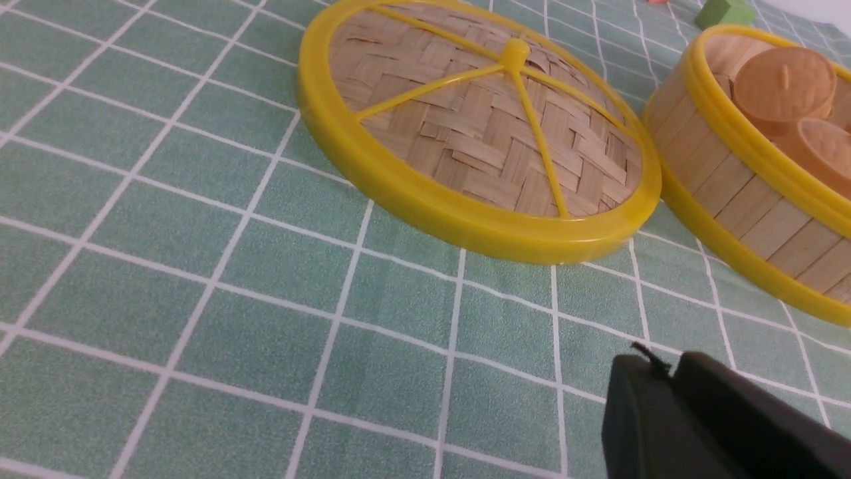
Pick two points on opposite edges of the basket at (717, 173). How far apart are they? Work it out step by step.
Actual size ≈ 17.7 cm
Edges: (698, 37), (796, 307)
Size in the image = √((796 − 698)² + (307 − 37)²) = 287 px
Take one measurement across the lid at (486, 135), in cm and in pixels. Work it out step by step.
Actual size ≈ 21.0 cm
Edges: (300, 50), (653, 211)
Size in the image = √((653 − 300)² + (211 − 50)²) = 388 px
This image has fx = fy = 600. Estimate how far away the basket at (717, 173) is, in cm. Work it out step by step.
Depth = focal length × actual size ÷ size in the image = 600 × 17.7 ÷ 287 = 37.0 cm
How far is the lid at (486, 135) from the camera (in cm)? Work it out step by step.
Depth = focal length × actual size ÷ size in the image = 600 × 21.0 ÷ 388 = 32.5 cm
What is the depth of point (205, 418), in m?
0.19
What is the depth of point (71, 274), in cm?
20.9
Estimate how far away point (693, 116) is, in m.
0.35
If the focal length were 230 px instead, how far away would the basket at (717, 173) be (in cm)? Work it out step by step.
Depth = focal length × actual size ÷ size in the image = 230 × 17.7 ÷ 287 = 14.2 cm
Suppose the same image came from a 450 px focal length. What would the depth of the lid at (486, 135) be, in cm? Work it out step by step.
Depth = focal length × actual size ÷ size in the image = 450 × 21.0 ÷ 388 = 24.4 cm
